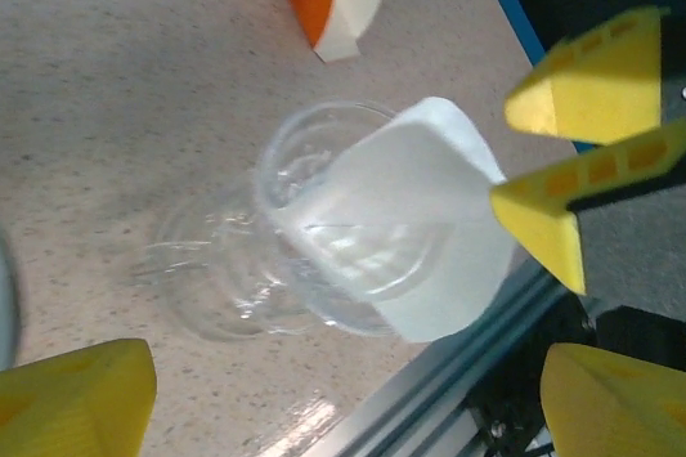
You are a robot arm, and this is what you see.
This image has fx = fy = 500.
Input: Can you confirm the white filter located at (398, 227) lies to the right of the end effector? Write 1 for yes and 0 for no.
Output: 1
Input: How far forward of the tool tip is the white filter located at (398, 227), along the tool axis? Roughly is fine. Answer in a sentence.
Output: The remaining forward travel before the fingers are even with the white filter located at (398, 227) is 14 centimetres.
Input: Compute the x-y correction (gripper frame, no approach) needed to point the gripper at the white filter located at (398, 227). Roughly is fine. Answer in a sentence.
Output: It's 2 centimetres to the right and 5 centimetres down in the gripper's frame.
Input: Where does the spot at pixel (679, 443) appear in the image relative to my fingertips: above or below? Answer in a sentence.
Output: The spot at pixel (679, 443) appears below the fingertips in the image.
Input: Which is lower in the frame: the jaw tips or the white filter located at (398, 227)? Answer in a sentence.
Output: The jaw tips are lower in the frame.
